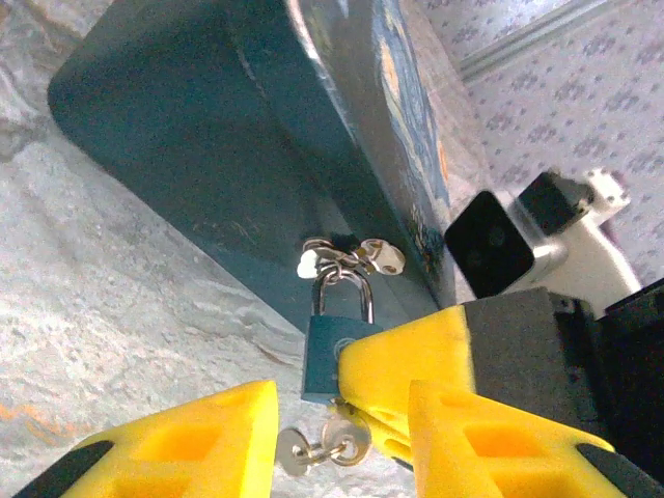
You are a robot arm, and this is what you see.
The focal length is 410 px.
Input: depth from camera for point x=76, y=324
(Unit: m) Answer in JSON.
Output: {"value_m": 0.129}
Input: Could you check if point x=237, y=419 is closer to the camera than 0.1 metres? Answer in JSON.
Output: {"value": true}
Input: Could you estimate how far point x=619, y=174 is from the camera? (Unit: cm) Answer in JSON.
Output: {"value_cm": 66.5}
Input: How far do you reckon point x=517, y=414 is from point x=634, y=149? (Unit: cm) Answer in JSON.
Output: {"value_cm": 77.2}
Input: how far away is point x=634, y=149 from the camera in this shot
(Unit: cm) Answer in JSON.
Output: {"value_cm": 65.8}
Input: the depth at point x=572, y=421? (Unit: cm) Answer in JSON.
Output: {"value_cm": 9.2}
